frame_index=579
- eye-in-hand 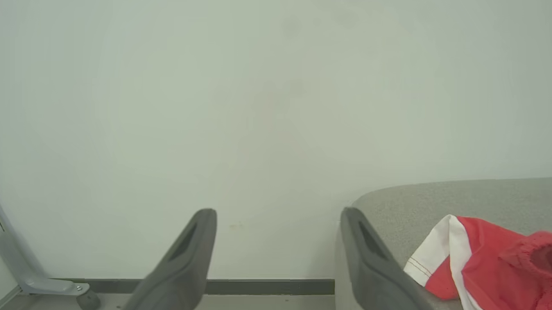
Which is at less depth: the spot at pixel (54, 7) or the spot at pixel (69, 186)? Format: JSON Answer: {"value": "spot at pixel (54, 7)"}
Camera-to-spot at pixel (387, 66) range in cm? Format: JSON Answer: {"value_cm": 54.8}
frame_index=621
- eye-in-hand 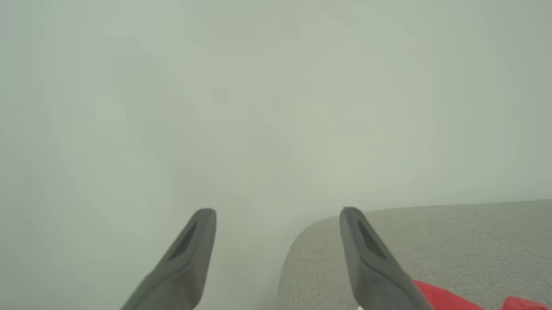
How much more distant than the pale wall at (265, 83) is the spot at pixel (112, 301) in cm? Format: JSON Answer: {"value_cm": 18.7}
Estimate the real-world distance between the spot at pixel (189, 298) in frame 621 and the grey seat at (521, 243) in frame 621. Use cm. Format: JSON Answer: {"value_cm": 41.0}
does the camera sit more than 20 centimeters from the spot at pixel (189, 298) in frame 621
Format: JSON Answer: {"value": false}
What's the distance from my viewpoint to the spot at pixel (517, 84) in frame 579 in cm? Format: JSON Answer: {"value_cm": 51.7}
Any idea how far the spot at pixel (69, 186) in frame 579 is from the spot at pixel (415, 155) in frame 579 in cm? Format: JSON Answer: {"value_cm": 76.7}
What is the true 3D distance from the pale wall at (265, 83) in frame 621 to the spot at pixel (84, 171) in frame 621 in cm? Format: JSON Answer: {"value_cm": 36.1}
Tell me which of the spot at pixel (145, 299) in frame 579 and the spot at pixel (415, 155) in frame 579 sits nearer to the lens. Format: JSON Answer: {"value": "spot at pixel (145, 299) in frame 579"}
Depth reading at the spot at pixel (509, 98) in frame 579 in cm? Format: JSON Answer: {"value_cm": 52.6}
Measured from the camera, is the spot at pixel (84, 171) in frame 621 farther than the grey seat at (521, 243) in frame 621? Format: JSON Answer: {"value": true}
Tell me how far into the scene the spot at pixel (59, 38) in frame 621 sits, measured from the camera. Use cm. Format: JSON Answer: {"value_cm": 49.8}
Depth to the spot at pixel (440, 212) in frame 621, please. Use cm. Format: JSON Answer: {"value_cm": 45.4}
